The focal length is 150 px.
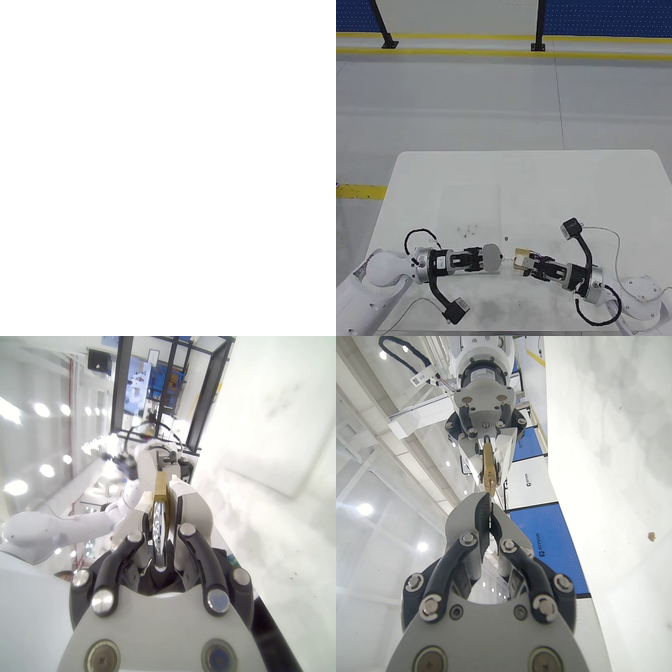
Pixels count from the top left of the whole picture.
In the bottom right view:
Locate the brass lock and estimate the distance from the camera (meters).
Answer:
(489, 462), 0.153 meters

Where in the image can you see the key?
(491,491)

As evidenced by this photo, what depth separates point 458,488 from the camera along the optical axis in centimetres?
608.8

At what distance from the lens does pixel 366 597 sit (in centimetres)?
252.7

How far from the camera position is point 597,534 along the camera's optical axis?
348mm

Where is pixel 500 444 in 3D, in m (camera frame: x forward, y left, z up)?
(0.167, 0.004, 0.065)

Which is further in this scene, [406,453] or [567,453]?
[406,453]

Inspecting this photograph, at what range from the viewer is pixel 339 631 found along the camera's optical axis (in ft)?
6.525

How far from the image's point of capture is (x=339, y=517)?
233.7 cm

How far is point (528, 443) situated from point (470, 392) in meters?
3.963

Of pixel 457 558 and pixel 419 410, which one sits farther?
pixel 419 410

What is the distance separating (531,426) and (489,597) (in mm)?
6448

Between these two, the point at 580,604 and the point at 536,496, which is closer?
the point at 580,604

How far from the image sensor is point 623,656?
0.887 ft

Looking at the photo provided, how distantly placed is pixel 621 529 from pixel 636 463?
0.113 m

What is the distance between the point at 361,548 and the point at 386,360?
4212mm

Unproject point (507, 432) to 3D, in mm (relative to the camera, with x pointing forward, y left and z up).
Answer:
(176, -5, 82)

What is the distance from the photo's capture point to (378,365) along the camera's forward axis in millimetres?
3021

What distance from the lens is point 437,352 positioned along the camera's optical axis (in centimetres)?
413.0
